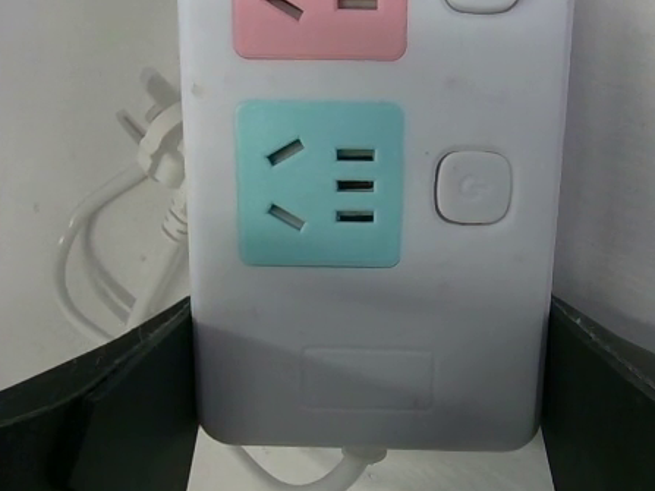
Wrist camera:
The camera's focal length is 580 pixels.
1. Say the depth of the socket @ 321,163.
0.117 m or so.
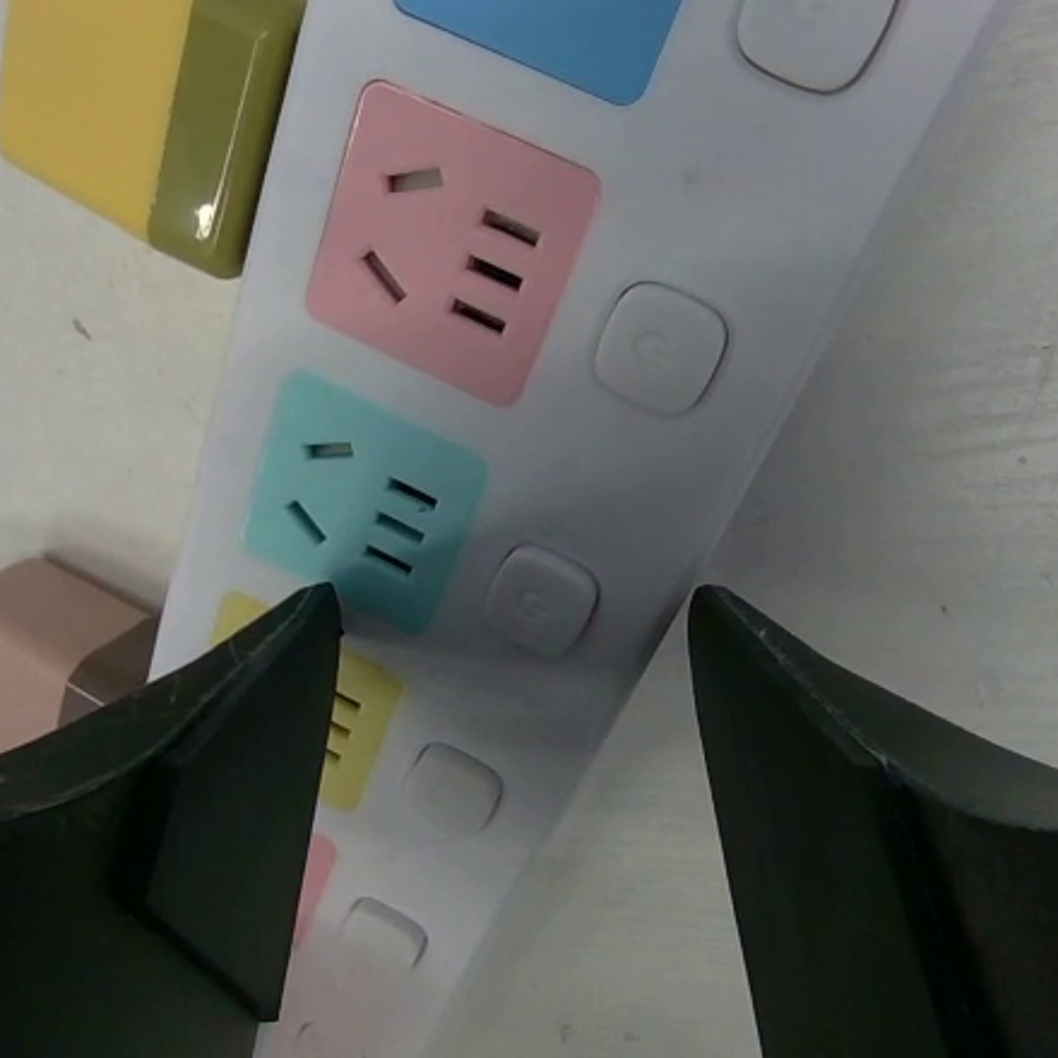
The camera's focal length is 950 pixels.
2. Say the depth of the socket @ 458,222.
0.123 m or so.
